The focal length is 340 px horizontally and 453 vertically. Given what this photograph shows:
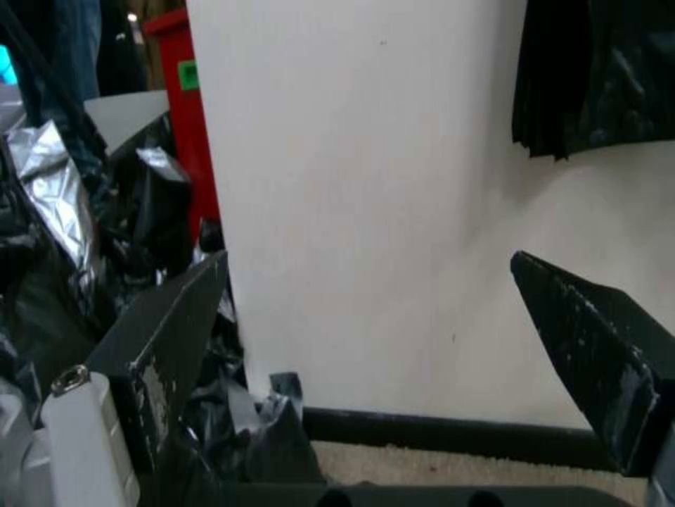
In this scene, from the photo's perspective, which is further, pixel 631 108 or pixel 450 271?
pixel 450 271

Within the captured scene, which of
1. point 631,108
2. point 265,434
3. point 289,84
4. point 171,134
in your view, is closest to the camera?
point 631,108

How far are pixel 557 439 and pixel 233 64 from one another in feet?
2.137

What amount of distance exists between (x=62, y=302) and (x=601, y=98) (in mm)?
665

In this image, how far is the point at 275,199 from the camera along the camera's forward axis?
537 mm

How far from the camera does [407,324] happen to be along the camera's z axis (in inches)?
21.41

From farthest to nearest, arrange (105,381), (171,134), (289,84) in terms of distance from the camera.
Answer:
(171,134) > (289,84) > (105,381)

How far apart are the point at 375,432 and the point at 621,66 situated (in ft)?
1.669

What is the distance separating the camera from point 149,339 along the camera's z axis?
3.13 inches

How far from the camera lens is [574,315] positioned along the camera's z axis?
9.3cm

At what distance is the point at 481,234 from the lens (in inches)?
18.91

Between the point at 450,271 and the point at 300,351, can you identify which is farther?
the point at 300,351

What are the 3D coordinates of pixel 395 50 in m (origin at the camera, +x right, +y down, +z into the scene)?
(0.074, -0.198, 0.441)

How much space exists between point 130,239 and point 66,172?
18.3cm

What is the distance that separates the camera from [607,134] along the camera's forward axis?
387 mm

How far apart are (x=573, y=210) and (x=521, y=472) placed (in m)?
0.316

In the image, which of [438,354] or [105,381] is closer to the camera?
[105,381]

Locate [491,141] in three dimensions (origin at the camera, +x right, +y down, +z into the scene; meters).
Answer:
(0.199, -0.111, 0.445)

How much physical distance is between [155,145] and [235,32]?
0.994 feet

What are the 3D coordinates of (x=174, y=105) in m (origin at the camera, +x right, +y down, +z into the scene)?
(-0.331, -0.227, 0.689)

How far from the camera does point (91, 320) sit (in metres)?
0.463

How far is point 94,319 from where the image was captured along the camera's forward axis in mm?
466

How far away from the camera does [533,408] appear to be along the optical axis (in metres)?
0.533
